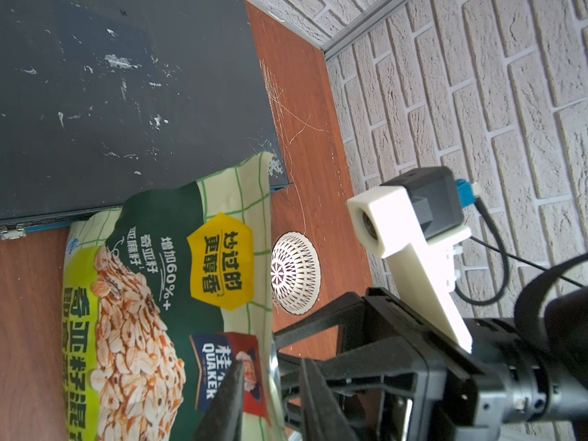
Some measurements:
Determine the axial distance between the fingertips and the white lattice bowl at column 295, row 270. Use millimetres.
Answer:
269 millimetres.
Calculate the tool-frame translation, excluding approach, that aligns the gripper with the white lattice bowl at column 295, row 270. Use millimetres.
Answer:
35 millimetres to the right; 154 millimetres down.
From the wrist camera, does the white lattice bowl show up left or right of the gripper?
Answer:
Right.
